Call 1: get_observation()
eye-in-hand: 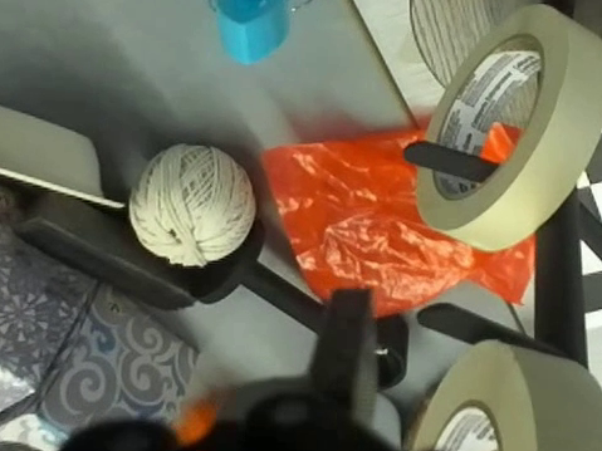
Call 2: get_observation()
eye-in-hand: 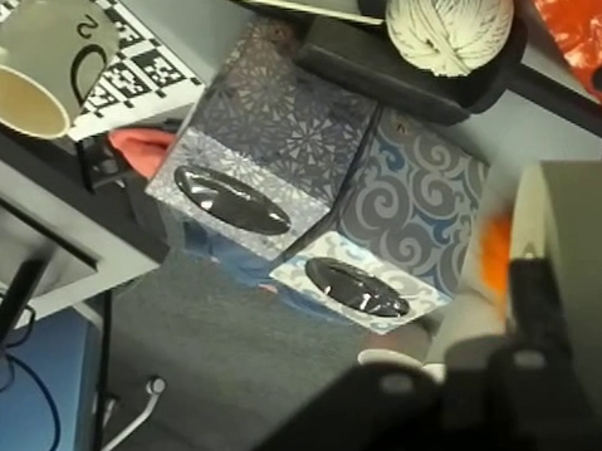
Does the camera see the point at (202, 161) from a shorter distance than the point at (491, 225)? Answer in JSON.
{"result": true}
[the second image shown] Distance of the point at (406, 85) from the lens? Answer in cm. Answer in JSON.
{"result_cm": 63.6}
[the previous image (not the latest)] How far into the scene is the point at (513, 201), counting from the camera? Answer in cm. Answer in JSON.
{"result_cm": 37.0}
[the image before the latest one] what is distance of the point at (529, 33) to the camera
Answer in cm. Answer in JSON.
{"result_cm": 39.9}
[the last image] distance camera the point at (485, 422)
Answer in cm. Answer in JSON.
{"result_cm": 11.9}
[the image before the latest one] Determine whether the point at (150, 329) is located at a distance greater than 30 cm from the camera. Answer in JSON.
{"result": true}
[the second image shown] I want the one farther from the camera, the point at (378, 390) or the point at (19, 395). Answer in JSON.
{"result": "point at (19, 395)"}
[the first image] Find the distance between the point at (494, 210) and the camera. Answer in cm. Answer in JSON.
{"result_cm": 37.6}
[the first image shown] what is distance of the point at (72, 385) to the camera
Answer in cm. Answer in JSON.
{"result_cm": 70.7}
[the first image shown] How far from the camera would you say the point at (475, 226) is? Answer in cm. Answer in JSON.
{"result_cm": 38.7}
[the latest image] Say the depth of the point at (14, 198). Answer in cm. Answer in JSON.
{"result_cm": 117.4}
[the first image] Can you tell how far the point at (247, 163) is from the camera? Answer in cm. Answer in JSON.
{"result_cm": 66.1}
